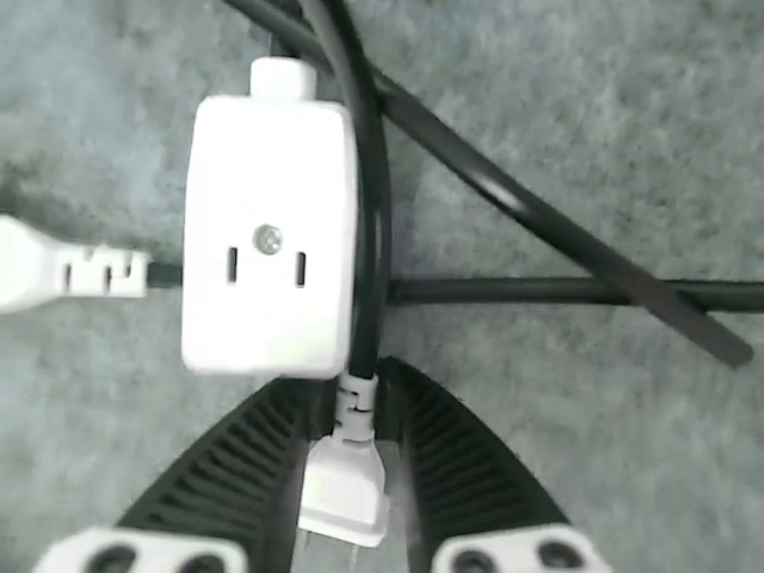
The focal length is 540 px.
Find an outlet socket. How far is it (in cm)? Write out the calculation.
Pixel: (269, 233)
Edge pixels: (263, 374), (276, 101)
Apparent size = √((276 - 263)² + (374 - 101)²) = 273 px
Physical size ≈ 4.9 cm
Depth = focal length × physical size / apparent size = 540 × 4.9 / 273 = 9.7 cm
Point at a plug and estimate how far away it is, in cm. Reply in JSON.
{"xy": [344, 490], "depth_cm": 12.1}
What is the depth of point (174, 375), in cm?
12.4
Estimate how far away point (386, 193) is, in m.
0.101
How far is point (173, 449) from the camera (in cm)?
12.9
